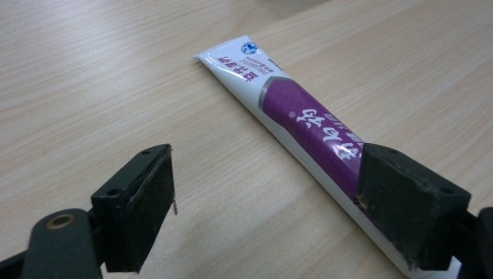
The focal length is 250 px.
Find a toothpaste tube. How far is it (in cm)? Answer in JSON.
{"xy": [311, 131], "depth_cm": 12.5}
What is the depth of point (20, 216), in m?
0.122
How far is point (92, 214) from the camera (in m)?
0.064
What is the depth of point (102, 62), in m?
0.184
